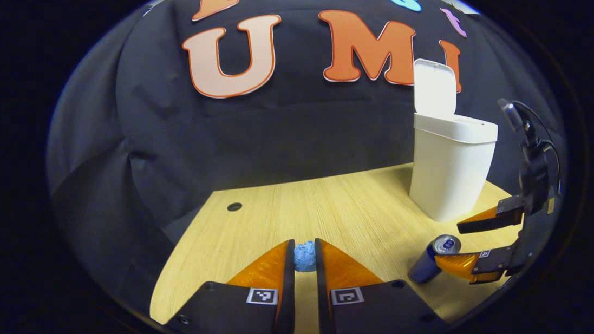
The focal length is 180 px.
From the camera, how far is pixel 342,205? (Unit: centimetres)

Approx. 49.5 cm.

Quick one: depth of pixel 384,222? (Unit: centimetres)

Approx. 39.5 cm.

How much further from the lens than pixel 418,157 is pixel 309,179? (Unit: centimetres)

Approx. 26.1 cm.

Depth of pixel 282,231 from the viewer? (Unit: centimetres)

Approx. 42.6 cm.

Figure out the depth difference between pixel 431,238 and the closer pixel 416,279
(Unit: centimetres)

Approx. 10.3 cm.

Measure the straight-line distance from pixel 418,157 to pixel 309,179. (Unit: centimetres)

Approx. 39.5 cm.

